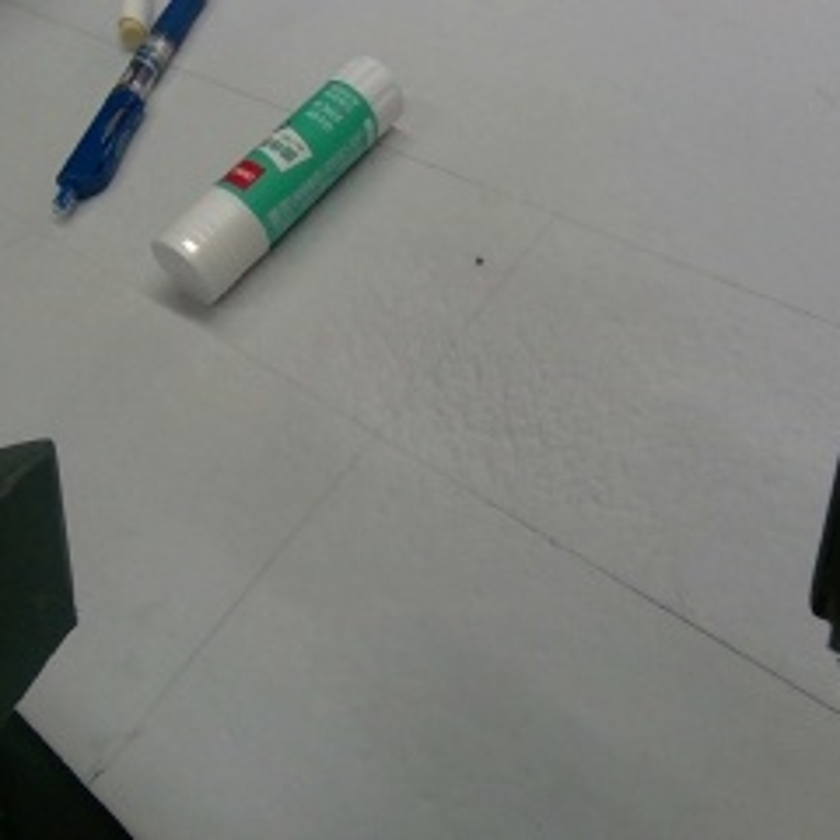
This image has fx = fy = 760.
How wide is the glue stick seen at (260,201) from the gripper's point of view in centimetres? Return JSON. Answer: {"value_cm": 2.4}
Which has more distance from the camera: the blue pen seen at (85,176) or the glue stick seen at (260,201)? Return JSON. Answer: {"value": "blue pen"}
